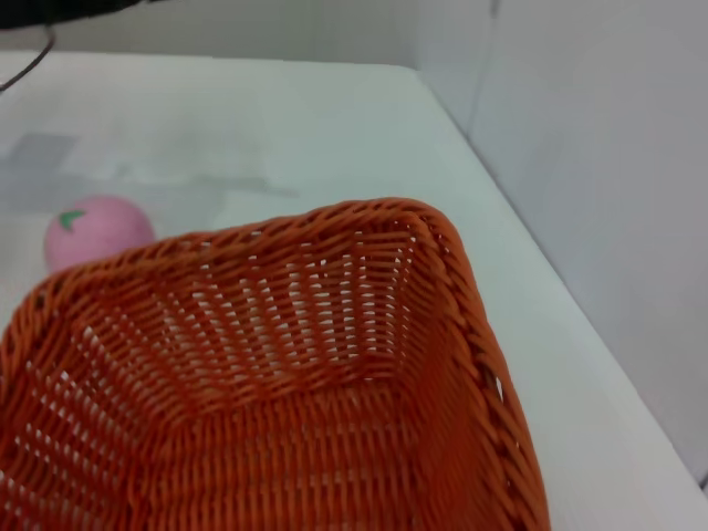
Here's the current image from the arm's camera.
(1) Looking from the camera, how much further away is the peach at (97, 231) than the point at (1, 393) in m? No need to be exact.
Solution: roughly 0.14 m
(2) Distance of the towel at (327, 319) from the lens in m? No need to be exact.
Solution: I can't see the towel here.
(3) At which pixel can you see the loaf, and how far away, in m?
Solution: I'd need a view that shows the loaf, and this one doesn't.
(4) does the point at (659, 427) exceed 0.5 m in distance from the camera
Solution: no
